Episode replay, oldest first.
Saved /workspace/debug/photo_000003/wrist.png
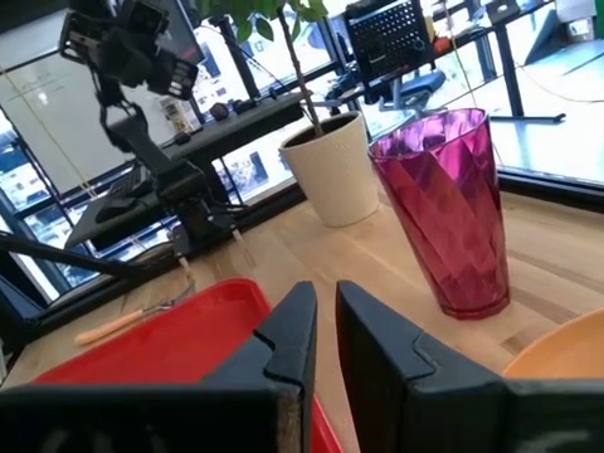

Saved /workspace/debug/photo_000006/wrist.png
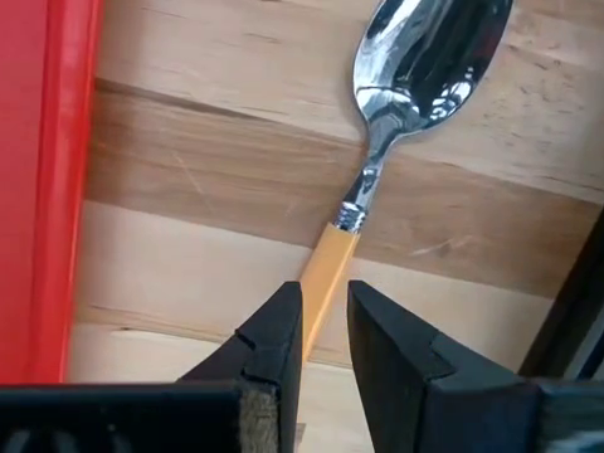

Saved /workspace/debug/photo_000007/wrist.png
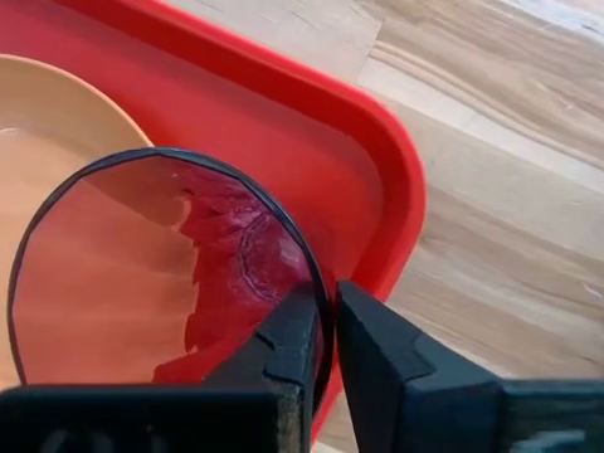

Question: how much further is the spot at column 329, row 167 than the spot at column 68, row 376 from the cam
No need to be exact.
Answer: 6 inches

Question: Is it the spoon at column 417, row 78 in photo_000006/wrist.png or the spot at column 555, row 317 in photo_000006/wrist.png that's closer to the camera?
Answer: The spoon at column 417, row 78 in photo_000006/wrist.png

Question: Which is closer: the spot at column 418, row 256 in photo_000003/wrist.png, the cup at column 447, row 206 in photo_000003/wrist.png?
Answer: The cup at column 447, row 206 in photo_000003/wrist.png

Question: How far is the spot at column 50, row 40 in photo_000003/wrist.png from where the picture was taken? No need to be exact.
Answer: 115 inches

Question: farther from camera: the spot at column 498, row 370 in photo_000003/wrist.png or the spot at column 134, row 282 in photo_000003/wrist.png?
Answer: The spot at column 134, row 282 in photo_000003/wrist.png

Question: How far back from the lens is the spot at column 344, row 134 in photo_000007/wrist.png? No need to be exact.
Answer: 10 inches

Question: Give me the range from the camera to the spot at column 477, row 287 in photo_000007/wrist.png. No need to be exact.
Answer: 10 inches

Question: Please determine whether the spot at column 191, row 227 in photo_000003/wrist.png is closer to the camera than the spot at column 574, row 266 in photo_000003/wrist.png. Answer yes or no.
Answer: No

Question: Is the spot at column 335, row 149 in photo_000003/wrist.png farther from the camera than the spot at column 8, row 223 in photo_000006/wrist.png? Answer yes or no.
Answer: Yes

